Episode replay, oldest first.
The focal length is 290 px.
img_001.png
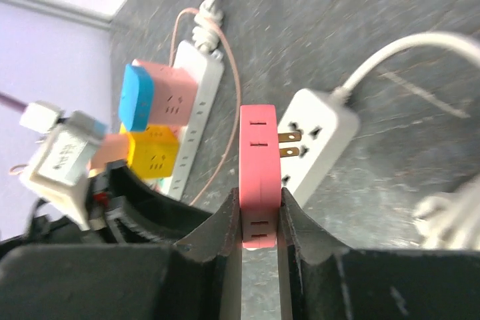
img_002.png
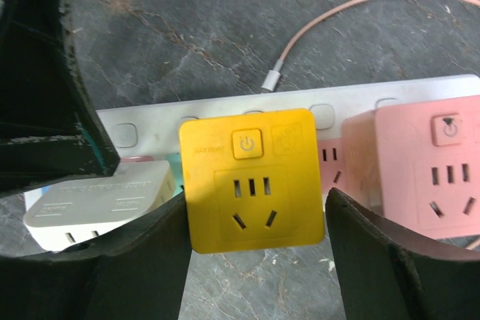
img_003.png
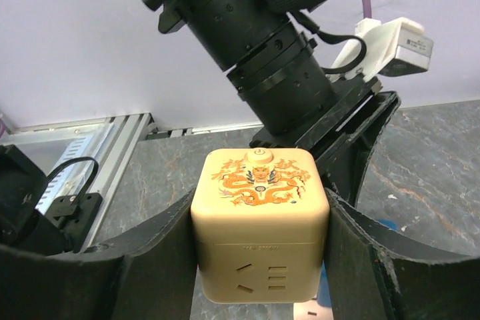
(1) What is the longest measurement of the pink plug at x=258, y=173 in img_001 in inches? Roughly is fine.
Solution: I'd put the pink plug at x=258, y=173 in img_001 at 3 inches.
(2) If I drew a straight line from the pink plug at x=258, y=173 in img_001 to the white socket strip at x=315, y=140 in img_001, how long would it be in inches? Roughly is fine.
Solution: roughly 5 inches
